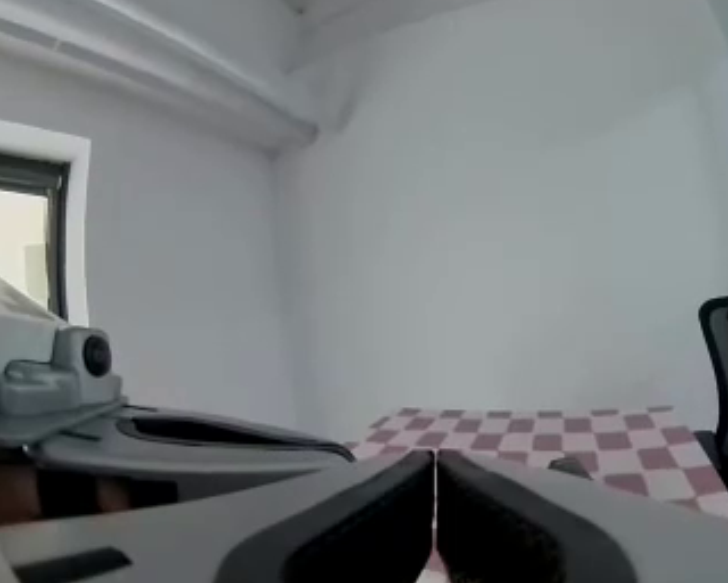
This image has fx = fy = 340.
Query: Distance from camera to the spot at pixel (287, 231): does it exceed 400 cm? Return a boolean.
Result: False
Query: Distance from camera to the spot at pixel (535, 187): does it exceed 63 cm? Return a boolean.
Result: True
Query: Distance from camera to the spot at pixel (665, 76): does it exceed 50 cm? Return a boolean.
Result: True
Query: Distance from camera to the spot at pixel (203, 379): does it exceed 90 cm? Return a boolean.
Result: True
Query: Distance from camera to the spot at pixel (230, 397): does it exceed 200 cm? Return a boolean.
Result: False
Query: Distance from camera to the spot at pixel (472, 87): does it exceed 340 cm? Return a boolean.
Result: False
